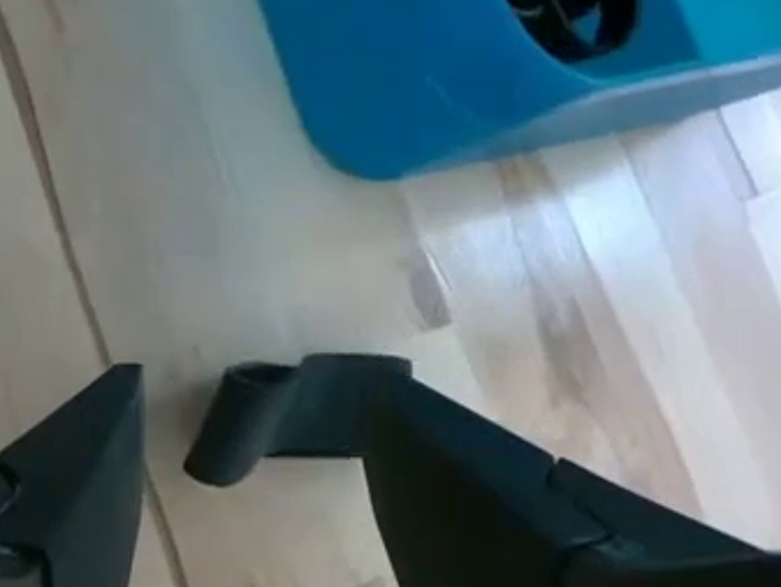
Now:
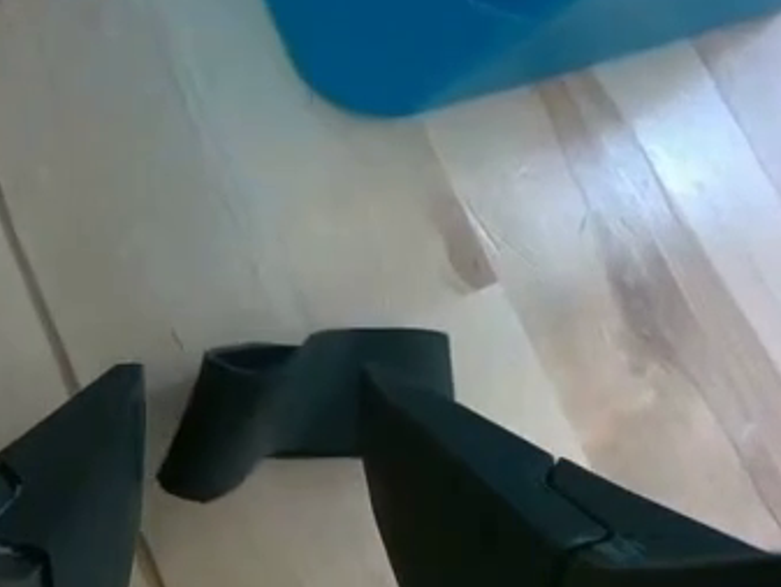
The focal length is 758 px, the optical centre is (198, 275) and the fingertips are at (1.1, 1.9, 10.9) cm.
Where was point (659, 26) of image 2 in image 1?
[594, 127]
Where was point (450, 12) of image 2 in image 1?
[443, 113]
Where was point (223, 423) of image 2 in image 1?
[237, 426]
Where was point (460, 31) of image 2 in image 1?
[441, 126]
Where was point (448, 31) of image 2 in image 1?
[432, 124]
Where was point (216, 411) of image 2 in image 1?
[233, 416]
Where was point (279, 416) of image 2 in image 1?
[278, 422]
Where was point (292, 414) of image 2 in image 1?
[288, 420]
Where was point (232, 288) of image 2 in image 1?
[244, 314]
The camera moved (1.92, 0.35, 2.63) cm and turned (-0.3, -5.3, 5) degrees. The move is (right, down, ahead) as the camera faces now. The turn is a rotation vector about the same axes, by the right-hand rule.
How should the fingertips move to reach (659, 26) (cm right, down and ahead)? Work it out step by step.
Same point in image 1: (594, 127)
Lens distortion: small
Corrected for the turn = (594, 127) rotated by (0.3, 5.3, -5) degrees = (673, 76)
Parallax in y = 76 - 26 = 50 px
Pixels from centre = 76 - 275 = -199 px
Depth = (focal length * move down - pixels from centre * move ahead) / parallax = (758 * 0.35 - (-199) * 2.63) / 50 = (265.3 - (-523.37)) / 50 = 788.67 / 50 = 15.8 cm
Right of the camera = (x - centre x) * depth / focal length = (659 - 198) * 15.8 / 758 = 9.6 cm
Down from the camera = (y - centre y) * depth / focal length = (26 - 275) * 15.8 / 758 = -5.2 cm
Offset = (right, down, depth) - fingertips = (9.6, -5.2, 15.8) - (1.1, 1.9, 10.9) = (8.5, -7.1, 4.9) cm
Between the fingers? no
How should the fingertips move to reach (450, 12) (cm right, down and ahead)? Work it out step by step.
Same point in image 1: (443, 113)
Lens distortion: small
Corrected for the turn = (443, 113) rotated by (0.3, 5.3, -5) degrees = (507, 79)
Parallax in y = 79 - 12 = 67 px
Pixels from centre = 79 - 275 = -196 px
Depth = (focal length * move down - pixels from centre * move ahead) / parallax = (758 * 0.35 - (-196) * 2.63) / 67 = (265.3 - (-515.48)) / 67 = 780.78 / 67 = 11.7 cm
Right of the camera = (x - centre x) * depth / focal length = (450 - 198) * 11.7 / 758 = 3.9 cm
Down from the camera = (y - centre y) * depth / focal length = (12 - 275) * 11.7 / 758 = -4.1 cm
Offset = (right, down, depth) - fingertips = (3.9, -4.1, 11.7) - (1.1, 1.9, 10.9) = (2.8, -6.0, 0.8) cm
Between the fingers? no
